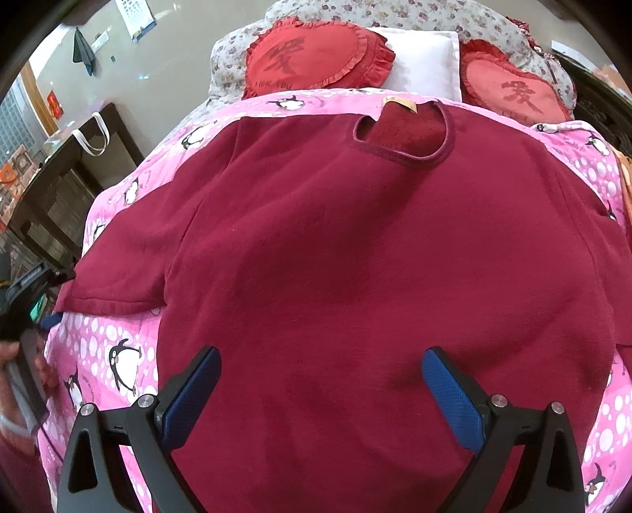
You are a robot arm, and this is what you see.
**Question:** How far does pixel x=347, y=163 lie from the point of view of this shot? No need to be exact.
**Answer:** Approximately 14 centimetres.

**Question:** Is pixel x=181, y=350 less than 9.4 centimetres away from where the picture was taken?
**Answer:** No.

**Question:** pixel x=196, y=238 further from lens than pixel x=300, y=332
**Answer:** Yes.

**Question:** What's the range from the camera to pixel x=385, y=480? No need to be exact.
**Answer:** Approximately 9 centimetres.

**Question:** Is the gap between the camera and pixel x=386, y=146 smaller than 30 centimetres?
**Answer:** Yes.

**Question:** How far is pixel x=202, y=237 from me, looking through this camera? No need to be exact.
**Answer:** Approximately 16 centimetres.

